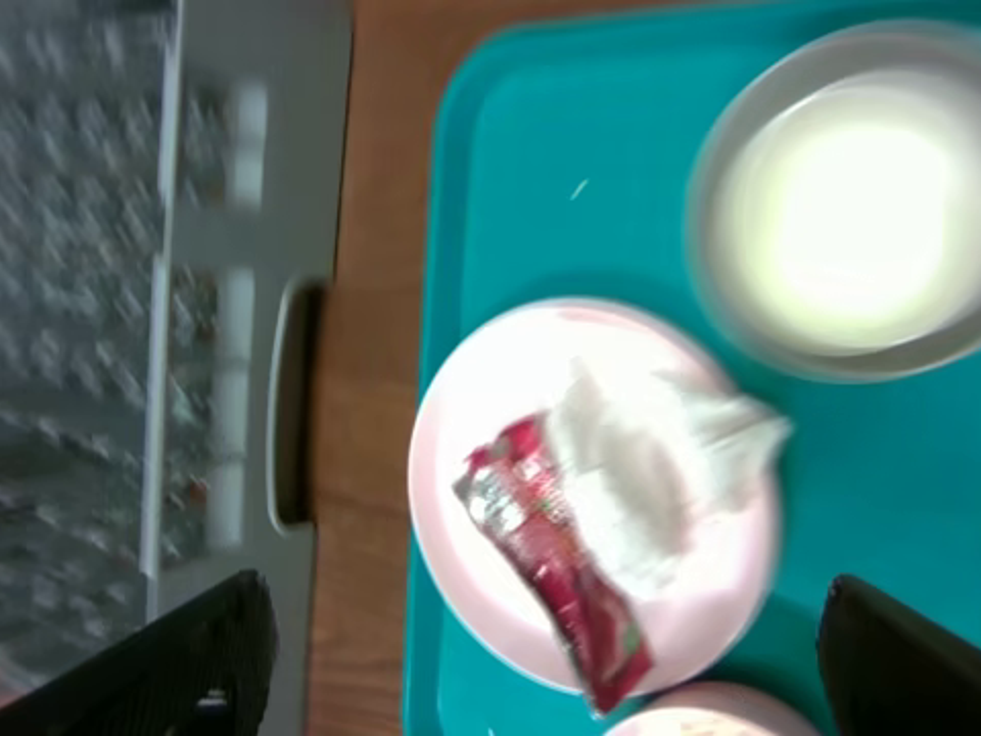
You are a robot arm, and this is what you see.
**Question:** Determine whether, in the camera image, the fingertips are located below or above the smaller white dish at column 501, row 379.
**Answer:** below

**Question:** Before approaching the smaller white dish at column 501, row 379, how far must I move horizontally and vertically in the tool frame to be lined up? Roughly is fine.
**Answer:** left: 2 cm / down: 7 cm

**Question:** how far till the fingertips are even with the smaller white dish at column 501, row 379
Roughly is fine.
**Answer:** 23 cm

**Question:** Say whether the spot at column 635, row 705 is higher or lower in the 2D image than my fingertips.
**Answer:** lower

